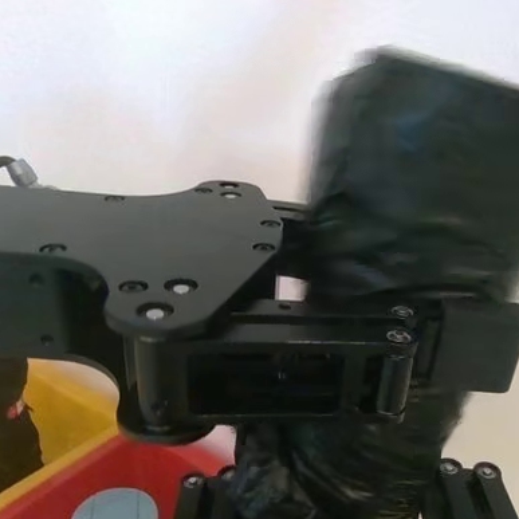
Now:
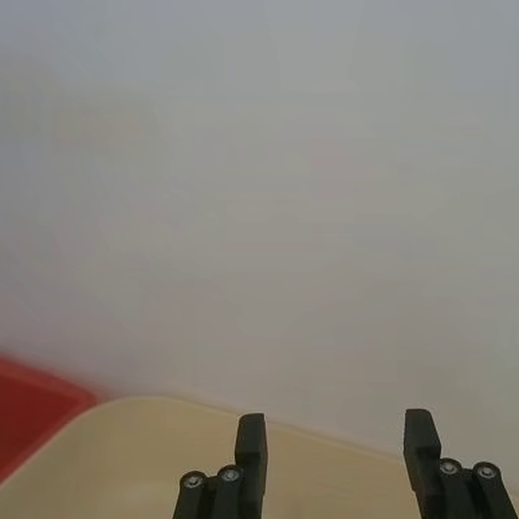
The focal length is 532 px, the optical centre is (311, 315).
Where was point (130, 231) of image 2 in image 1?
hidden
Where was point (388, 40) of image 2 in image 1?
out of view
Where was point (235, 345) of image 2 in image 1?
hidden
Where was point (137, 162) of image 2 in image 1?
hidden
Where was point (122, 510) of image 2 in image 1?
out of view
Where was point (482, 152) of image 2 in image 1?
out of view
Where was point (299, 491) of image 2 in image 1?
out of view
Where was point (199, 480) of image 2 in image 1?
on the gripper
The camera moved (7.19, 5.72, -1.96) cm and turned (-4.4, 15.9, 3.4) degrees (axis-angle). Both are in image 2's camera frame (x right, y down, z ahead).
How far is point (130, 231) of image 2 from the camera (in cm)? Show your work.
Match in image 1: hidden, so can't triangulate
Depth ≈ 33.0 cm
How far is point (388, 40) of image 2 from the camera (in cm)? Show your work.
Match in image 1: out of view, so can't triangulate
Depth ≈ 25.5 cm
